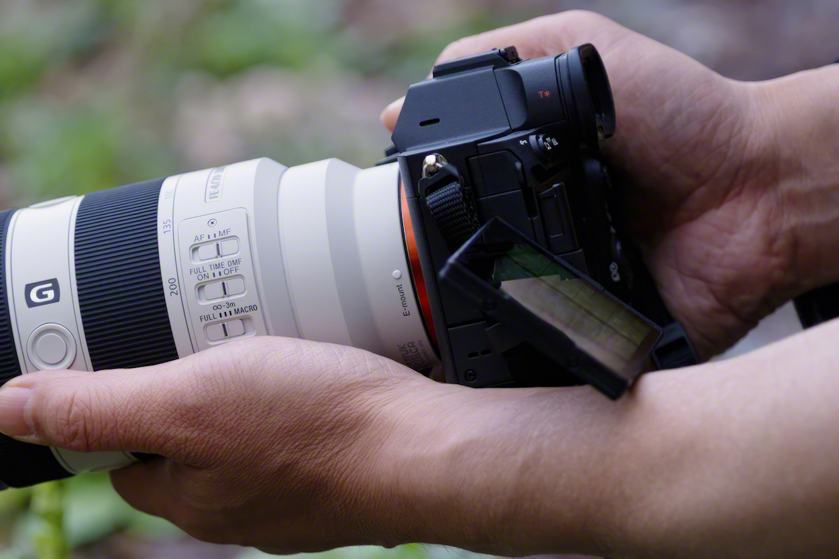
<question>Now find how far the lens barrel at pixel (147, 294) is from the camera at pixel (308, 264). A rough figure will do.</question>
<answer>50 millimetres.</answer>
